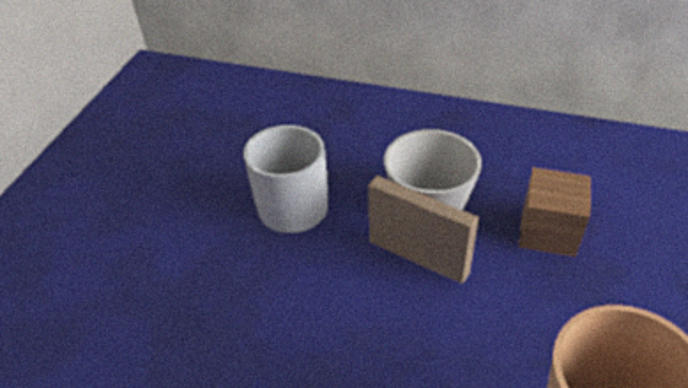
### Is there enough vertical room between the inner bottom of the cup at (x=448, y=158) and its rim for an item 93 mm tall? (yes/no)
No.

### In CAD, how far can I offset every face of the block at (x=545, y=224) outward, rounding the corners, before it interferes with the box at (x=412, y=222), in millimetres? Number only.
50

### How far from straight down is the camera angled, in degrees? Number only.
47

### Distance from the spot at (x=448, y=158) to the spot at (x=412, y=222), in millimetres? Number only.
91

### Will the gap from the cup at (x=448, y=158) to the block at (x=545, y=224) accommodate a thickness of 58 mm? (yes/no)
No.

